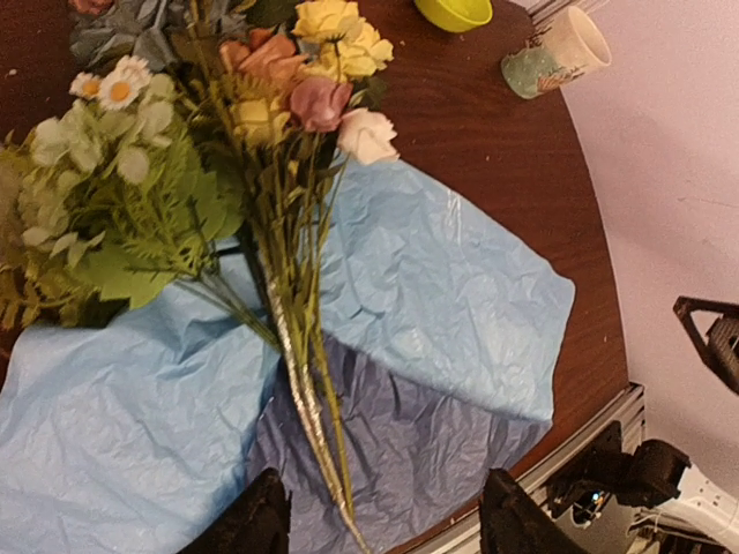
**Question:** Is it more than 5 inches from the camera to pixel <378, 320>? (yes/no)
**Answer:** yes

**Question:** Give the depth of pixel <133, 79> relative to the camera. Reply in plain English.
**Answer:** In this image, the depth of pixel <133, 79> is roughly 5.8 inches.

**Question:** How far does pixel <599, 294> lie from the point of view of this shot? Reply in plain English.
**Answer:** Pixel <599, 294> appears at a camera distance of 20.9 inches.

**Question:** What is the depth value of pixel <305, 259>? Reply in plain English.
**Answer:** The distance from the camera to pixel <305, 259> is 10.6 inches.

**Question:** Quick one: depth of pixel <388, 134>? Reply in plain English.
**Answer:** The distance from the camera to pixel <388, 134> is 10.4 inches.

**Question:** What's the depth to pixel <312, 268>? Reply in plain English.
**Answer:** From the viewpoint of this photo, pixel <312, 268> is 10.6 inches away.

